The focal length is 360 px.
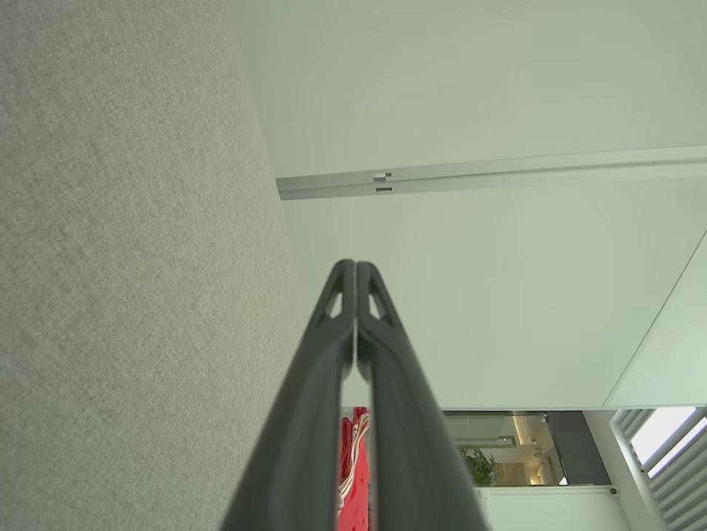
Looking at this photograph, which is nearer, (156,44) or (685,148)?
(156,44)

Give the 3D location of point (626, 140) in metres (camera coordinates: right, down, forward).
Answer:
(0.521, -0.238, 0.671)

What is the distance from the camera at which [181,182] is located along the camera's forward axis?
212mm

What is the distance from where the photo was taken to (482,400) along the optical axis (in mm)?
1245

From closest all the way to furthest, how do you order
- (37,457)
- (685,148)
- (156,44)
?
1. (37,457)
2. (156,44)
3. (685,148)

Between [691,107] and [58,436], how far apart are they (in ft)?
3.126

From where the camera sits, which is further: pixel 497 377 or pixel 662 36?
pixel 497 377

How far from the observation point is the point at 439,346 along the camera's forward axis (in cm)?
112.5

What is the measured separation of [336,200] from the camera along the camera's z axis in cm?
79.6

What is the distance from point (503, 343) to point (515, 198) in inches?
18.64

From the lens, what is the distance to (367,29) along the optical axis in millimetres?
566

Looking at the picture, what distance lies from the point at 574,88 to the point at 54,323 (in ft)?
2.545

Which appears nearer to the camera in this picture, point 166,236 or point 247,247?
point 166,236

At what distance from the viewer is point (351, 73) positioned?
2.003 ft

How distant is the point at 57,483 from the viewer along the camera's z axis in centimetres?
13.6

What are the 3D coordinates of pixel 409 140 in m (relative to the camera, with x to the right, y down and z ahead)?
(0.109, -0.243, 0.689)

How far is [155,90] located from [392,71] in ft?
1.683

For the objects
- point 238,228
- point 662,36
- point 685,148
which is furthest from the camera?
point 685,148

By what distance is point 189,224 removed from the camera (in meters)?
0.219

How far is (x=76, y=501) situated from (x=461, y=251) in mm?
839

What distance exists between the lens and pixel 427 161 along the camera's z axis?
716mm

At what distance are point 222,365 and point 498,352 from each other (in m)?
0.989

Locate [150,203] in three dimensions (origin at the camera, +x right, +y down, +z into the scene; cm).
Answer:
(-10.7, -3.3, 18.5)
